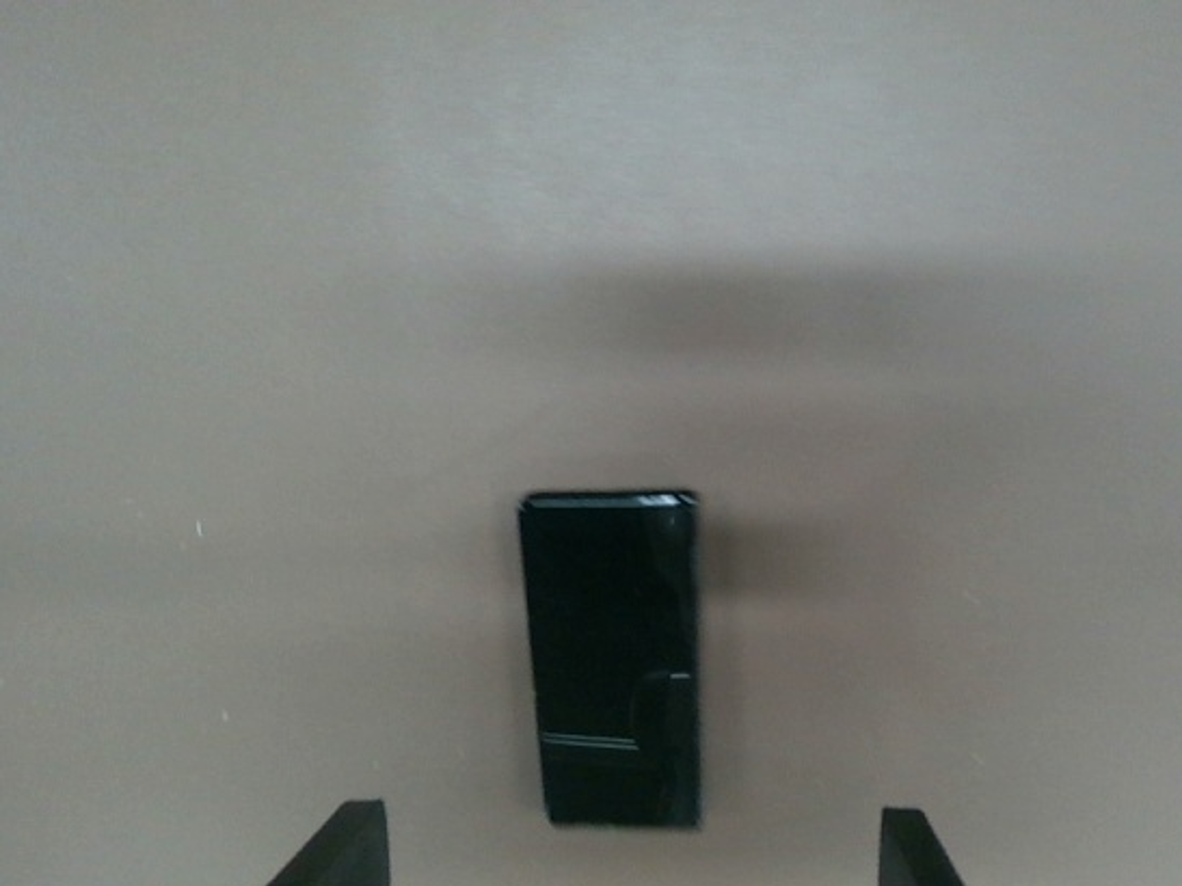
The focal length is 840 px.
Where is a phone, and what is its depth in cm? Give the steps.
Position in the image: (608, 552)
Endpoints: (532, 660), (696, 658)
Size in the image = √((696 − 532)² + (660 − 658)²) = 164 px
Physical size ≈ 7.0 cm
Distance = focal length × physical size ÷ size in the image = 840 × 7.0 ÷ 164 = 35.9 cm
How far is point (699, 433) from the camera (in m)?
0.330
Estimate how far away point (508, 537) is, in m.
0.347
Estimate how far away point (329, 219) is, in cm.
30.6
